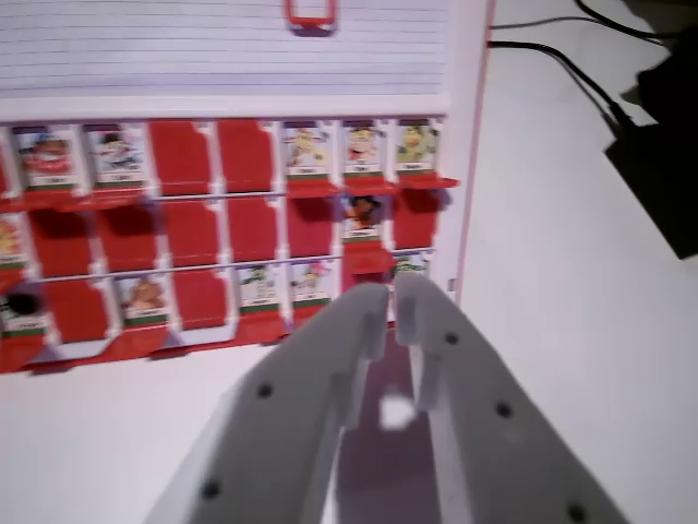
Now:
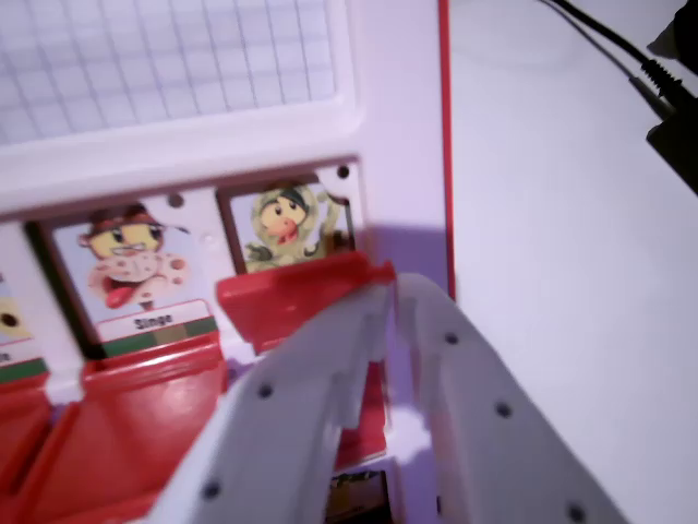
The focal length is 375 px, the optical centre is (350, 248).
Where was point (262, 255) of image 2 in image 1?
[402, 150]
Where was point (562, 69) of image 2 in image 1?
[557, 102]
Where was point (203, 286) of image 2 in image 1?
[379, 158]
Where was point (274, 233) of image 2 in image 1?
[409, 142]
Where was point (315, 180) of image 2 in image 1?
[427, 123]
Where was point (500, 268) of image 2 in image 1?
[497, 208]
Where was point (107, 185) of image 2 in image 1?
[368, 112]
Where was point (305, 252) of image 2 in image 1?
[417, 153]
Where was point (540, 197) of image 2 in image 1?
[528, 175]
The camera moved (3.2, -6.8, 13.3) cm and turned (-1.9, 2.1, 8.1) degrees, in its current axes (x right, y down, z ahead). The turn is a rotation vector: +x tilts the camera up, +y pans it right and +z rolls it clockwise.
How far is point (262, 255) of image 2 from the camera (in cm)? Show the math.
Match in image 1: (402, 150)
Lens distortion: small
Corrected for the turn = (402, 150) rotated by (1.9, -2.1, -8.1) degrees = (373, 132)
Shift in y = 132 - 255 = -123 px
Pixels from centre = 132 - 248 = -116 px
Depth = (focal length * move down - pixels from centre * move ahead) / shift = (375 * (-6.8) - (-116) * 13.3) / (-123) = (-2550 - (-1542.8)) / (-123) = -1007.2 / (-123) = 8.2 cm
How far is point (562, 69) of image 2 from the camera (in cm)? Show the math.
Match in image 1: (557, 102)
Lens distortion: small
Corrected for the turn = (557, 102) rotated by (1.9, -2.1, -8.1) degrees = (519, 64)
Shift in x = 519 - 562 = -43 px
Pixels from centre = 519 - 350 = 169 px
Depth = (focal length * move right - pixels from centre * move ahead) / shift = (375 * 3.2 - 169 * 13.3) / (-43) = (1200 - 2247.7) / (-43) = -1047.7 / (-43) = 24.4 cm
